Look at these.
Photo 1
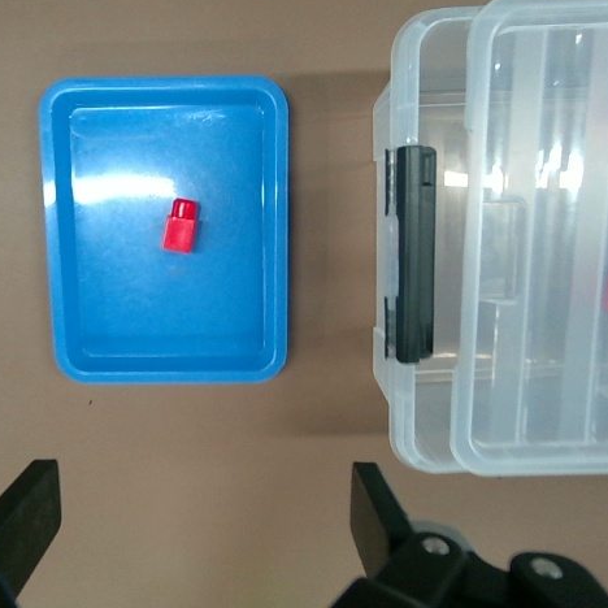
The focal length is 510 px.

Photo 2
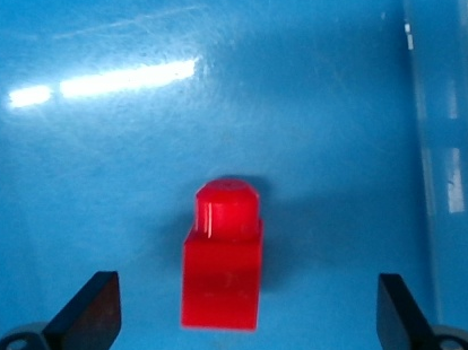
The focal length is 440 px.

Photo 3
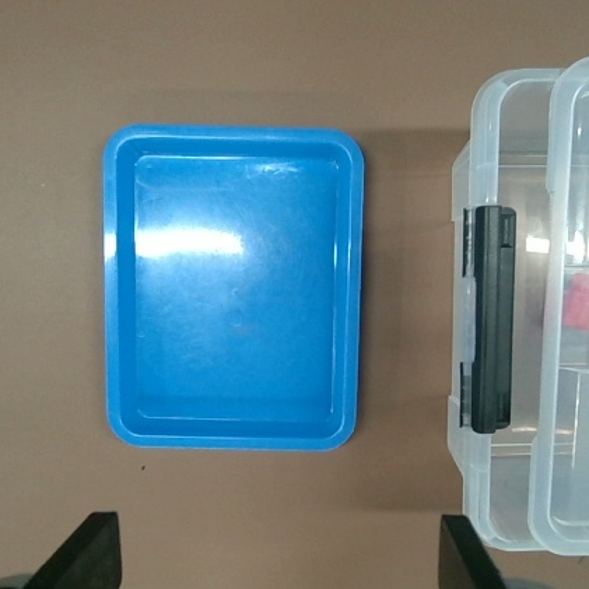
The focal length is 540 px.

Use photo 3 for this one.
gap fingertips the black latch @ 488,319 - 29.8 centimeters
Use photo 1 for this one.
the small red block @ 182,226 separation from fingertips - 41.2 centimeters
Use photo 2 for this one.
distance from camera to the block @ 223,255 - 17.4 centimeters
